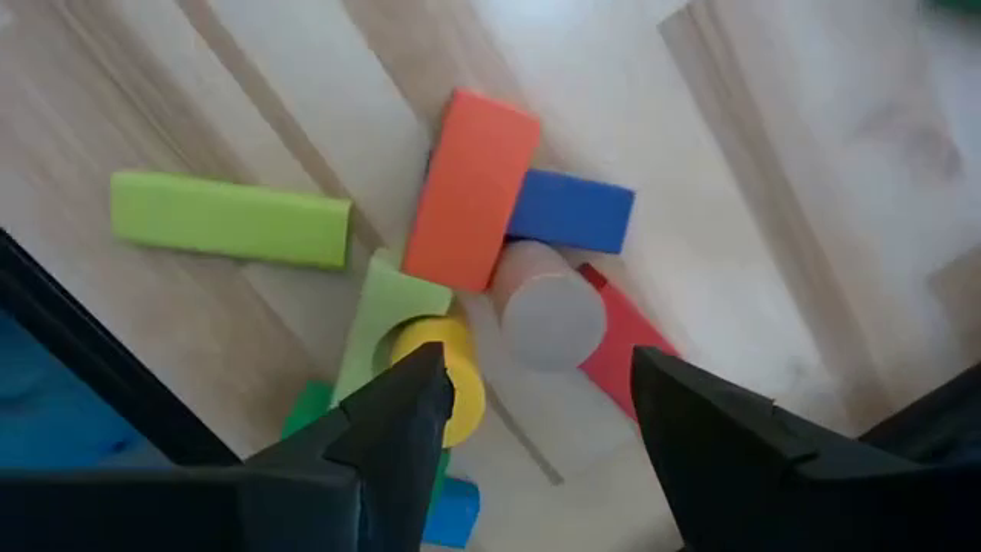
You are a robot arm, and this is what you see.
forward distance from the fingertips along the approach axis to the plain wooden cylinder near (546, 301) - 3 centimeters
